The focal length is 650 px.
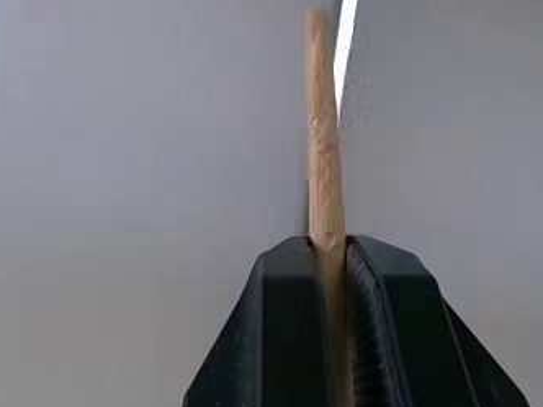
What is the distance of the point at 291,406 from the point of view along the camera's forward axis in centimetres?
6.1

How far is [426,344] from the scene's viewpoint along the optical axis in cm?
7.0

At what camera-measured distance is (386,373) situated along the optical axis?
0.068 metres

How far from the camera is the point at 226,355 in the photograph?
7.0cm

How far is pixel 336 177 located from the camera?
0.104 m

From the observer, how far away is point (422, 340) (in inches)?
2.76

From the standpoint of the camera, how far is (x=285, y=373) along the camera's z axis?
6.4 cm
